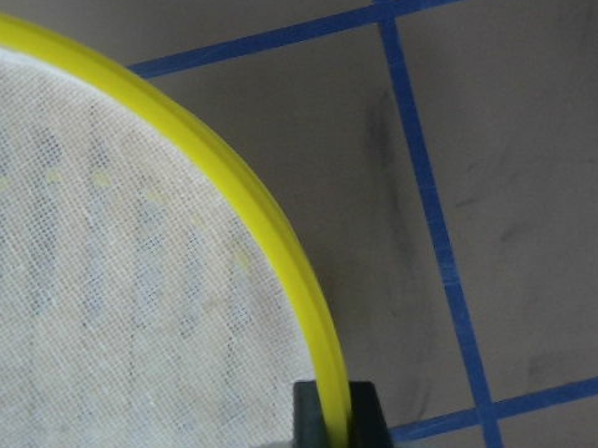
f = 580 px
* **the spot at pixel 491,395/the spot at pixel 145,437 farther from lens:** The spot at pixel 491,395.
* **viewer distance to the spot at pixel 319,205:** 32.8 cm.
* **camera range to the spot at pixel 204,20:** 32.4 cm.
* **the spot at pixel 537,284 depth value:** 33.0 cm.
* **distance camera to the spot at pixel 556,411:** 33.2 cm.
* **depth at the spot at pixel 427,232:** 32.9 cm.
